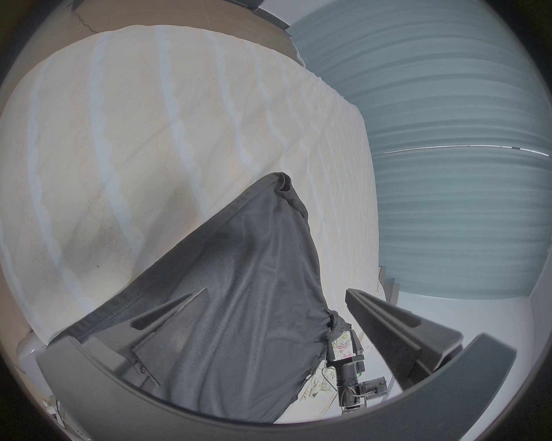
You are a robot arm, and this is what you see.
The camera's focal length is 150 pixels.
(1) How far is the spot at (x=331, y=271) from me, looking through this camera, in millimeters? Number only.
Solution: 374
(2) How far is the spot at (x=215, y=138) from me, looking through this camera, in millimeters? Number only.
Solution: 152
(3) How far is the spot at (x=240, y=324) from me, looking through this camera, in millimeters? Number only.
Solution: 170
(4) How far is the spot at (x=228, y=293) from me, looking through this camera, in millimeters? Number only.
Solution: 161
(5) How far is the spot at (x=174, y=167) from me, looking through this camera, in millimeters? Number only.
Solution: 123
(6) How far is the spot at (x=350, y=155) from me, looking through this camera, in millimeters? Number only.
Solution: 509
